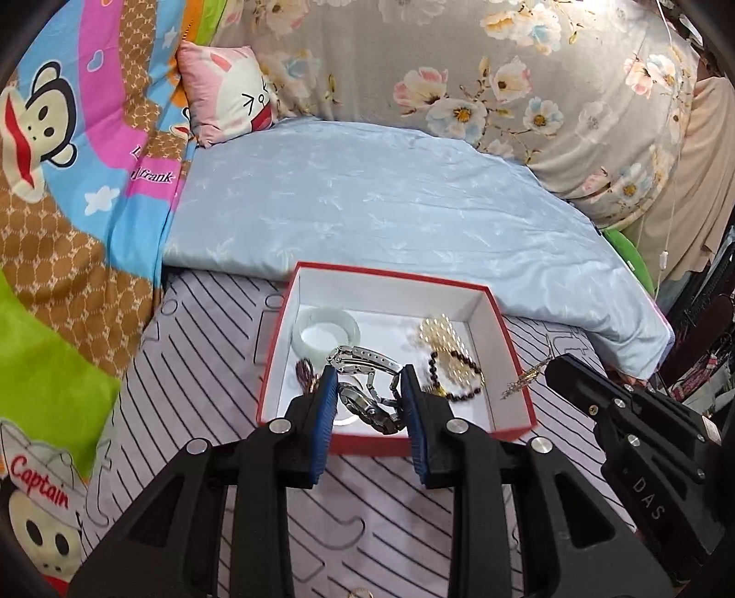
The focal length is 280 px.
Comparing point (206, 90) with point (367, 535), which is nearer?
point (367, 535)

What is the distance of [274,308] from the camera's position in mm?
325

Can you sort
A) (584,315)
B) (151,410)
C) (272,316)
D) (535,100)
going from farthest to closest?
(535,100), (584,315), (272,316), (151,410)

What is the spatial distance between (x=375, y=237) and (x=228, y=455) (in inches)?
14.64

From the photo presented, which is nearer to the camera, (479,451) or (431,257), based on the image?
(479,451)

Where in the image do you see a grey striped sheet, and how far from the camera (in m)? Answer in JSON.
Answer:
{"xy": [193, 368], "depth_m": 0.246}

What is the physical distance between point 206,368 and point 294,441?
22.9 centimetres

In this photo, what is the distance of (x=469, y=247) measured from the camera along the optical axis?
441 millimetres

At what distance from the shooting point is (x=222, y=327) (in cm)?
29.0

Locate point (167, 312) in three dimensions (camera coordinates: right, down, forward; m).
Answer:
(-0.246, 0.016, 0.285)

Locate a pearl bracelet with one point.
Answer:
(441, 336)

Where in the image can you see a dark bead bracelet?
(460, 380)

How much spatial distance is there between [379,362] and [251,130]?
2.916 feet

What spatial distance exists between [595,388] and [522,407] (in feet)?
0.45

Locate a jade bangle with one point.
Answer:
[326,329]

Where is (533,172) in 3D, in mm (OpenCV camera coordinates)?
(677, -514, 927)

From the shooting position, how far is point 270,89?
757mm

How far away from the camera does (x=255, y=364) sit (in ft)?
0.88

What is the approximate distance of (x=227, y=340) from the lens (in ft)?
0.92

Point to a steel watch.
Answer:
(368, 387)

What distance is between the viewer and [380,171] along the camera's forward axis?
61.6 cm

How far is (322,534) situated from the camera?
0.546ft

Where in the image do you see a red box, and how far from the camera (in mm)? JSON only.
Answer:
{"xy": [271, 368], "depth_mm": 215}
